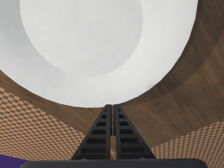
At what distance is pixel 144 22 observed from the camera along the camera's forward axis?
0.17m

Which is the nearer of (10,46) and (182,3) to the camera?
(182,3)

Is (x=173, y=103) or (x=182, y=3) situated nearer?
(x=182, y=3)

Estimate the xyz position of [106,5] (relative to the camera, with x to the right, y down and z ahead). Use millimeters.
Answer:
(-6, -86, 156)

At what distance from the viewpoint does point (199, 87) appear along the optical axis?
236 mm

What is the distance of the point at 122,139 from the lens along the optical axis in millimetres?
107

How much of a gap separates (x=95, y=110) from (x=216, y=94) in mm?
215

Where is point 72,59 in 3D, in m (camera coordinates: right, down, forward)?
(-0.054, -0.034, 0.196)

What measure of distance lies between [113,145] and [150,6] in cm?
30.6

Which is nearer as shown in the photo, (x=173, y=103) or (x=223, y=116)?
(x=173, y=103)

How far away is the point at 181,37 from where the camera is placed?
16.5 centimetres

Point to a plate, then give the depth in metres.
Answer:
[92,46], 0.185 metres

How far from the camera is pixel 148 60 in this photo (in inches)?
7.50

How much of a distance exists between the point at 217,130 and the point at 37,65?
0.38 metres

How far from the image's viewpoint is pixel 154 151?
0.37 metres

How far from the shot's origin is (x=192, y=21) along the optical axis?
0.15 metres

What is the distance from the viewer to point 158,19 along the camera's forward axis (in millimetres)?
161

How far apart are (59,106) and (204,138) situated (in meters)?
0.33
